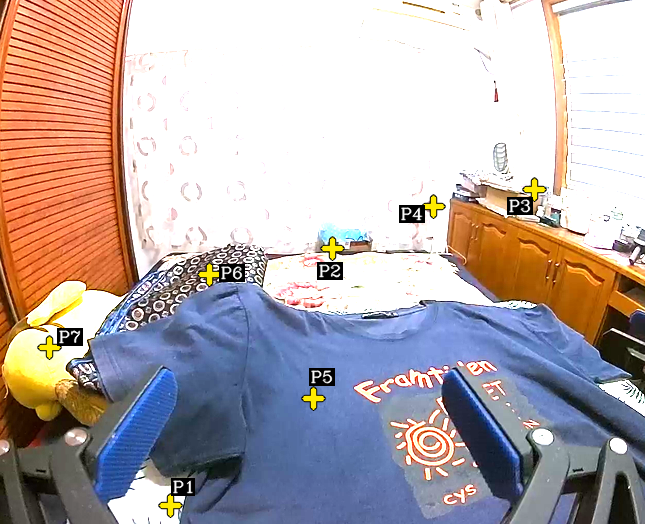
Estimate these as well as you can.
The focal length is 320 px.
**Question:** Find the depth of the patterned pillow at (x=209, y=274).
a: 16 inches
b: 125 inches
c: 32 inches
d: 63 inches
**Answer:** a: 16 inches

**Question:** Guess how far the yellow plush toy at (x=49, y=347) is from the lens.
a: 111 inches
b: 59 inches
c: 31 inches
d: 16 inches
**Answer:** d: 16 inches

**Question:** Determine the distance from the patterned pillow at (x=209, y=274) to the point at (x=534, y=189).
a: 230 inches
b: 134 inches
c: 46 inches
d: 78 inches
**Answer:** d: 78 inches

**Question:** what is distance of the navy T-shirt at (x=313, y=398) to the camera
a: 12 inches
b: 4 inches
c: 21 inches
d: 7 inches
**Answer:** a: 12 inches

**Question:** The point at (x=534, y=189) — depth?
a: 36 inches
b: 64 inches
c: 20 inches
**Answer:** b: 64 inches

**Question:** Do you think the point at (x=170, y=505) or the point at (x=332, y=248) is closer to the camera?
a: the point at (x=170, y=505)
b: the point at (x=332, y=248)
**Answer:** a: the point at (x=170, y=505)

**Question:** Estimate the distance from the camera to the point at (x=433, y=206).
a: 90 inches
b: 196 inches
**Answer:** a: 90 inches

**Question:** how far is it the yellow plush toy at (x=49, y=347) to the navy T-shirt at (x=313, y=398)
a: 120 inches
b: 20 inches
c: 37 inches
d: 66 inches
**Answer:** b: 20 inches

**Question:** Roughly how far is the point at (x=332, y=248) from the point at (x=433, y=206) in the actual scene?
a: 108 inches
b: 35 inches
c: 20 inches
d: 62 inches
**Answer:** b: 35 inches

